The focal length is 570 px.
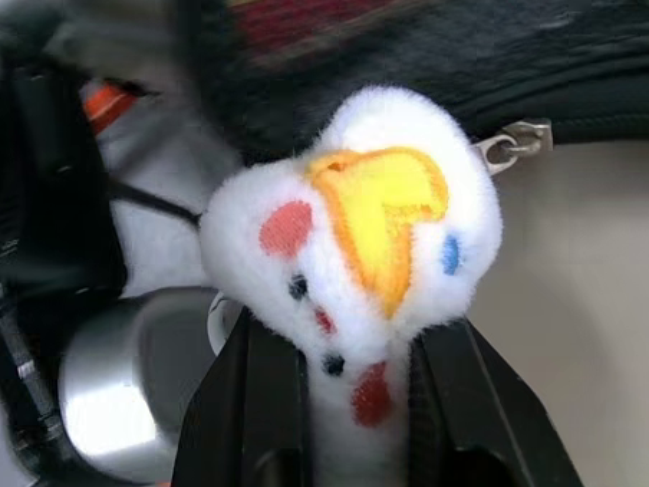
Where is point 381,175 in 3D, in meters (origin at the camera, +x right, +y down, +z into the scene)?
(0.007, -0.009, 0.076)

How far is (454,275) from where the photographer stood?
0.07m

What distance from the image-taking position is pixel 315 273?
0.230ft

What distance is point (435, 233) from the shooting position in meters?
0.07

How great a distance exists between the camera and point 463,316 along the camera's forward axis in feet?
0.26

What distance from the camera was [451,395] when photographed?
67mm

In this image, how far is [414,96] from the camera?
0.291 ft

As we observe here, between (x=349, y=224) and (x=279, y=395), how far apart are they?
0.073 ft

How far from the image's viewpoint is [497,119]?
0.12m

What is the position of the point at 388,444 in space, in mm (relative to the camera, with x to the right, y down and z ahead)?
(9, 27, 77)

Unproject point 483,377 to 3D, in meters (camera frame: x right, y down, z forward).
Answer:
(0.019, 0.016, 0.070)

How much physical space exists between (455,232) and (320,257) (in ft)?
0.06

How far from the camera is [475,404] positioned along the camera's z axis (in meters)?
0.07

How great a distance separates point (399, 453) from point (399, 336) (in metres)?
0.02

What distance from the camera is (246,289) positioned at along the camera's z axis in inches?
2.98

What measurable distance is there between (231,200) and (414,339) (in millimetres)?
31
